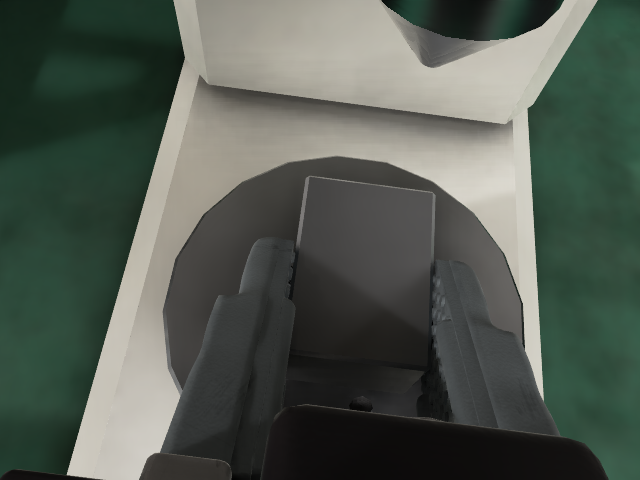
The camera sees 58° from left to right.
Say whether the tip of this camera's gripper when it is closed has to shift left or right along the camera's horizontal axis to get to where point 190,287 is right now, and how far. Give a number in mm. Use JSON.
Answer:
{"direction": "left", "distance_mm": 49}

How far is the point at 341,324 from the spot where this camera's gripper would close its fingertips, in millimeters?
19

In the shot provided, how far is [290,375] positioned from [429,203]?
6.0 cm

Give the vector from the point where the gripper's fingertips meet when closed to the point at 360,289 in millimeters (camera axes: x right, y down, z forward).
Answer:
(0, -2, -13)

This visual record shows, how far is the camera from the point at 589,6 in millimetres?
236

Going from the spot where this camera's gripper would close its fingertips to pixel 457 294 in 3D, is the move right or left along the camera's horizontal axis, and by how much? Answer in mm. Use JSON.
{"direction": "right", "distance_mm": 22}

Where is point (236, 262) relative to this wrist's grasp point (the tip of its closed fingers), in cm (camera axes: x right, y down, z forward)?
(-3.6, -0.7, 2.0)

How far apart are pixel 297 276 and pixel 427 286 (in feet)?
0.108

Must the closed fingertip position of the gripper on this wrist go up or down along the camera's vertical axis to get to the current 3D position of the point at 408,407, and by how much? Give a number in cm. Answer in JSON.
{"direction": "down", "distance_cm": 3.3}

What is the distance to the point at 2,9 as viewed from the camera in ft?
1.436

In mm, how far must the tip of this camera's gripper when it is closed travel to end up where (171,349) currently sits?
56

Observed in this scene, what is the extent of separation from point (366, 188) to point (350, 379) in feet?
0.169

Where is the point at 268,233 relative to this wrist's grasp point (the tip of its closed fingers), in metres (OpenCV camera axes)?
(-0.026, -0.016, 0.025)

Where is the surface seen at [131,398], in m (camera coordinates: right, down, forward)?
(-0.077, 0.065, 0.235)

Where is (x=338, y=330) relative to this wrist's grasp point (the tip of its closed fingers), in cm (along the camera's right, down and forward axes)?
(-0.6, 0.7, -1.8)

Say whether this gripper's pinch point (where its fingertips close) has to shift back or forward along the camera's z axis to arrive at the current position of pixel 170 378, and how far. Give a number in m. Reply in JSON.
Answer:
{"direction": "forward", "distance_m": 0.082}

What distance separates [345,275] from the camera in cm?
14.6

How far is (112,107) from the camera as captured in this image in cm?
40.6

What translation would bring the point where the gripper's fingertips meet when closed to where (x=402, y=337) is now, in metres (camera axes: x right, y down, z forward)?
(0.010, 0.009, -0.018)

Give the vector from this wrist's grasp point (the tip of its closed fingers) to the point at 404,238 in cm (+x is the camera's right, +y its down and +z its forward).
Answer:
(1.2, -1.5, -0.6)
